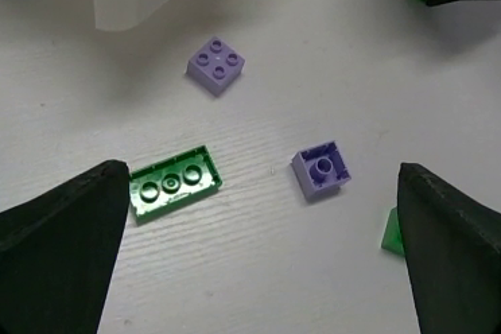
If this photo were flipped upside down, would the purple lego seen at <216, 65> appear below the green studded plastic brick seen at <183, 179>? -> yes
Calling sorted(objects, key=lambda o: o.y) on pixel coordinates with y pointing down, which is first, the purple lego seen at <216, 65> or the green studded plastic brick seen at <183, 179>? -> the purple lego
